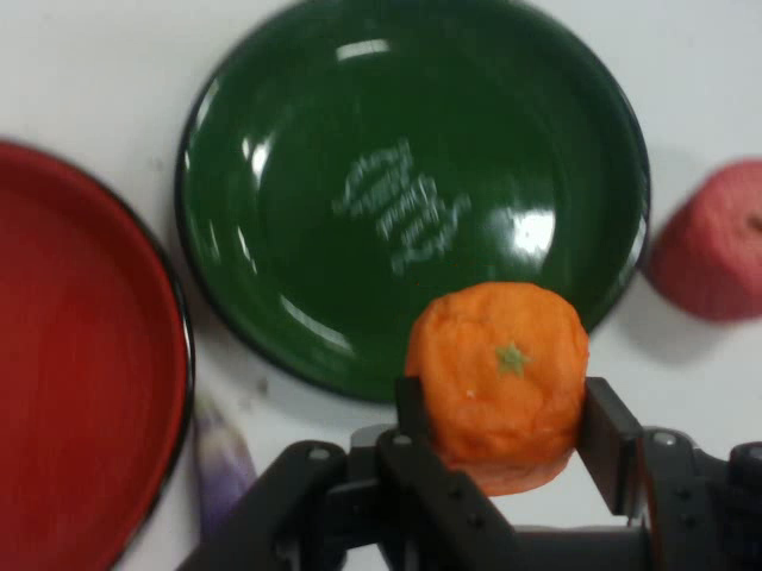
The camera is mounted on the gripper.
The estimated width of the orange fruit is 4 centimetres.
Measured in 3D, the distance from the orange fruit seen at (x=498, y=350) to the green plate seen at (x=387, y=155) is 22 centimetres.
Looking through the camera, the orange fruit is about 17 centimetres away.
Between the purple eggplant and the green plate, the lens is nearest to the purple eggplant.
